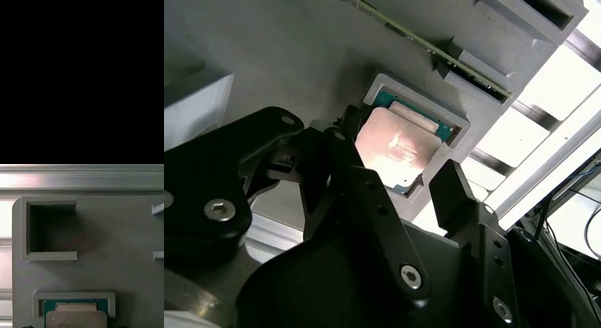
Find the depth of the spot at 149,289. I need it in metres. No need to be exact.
0.17
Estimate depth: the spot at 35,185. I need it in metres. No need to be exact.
0.18
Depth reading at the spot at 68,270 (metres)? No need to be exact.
0.17
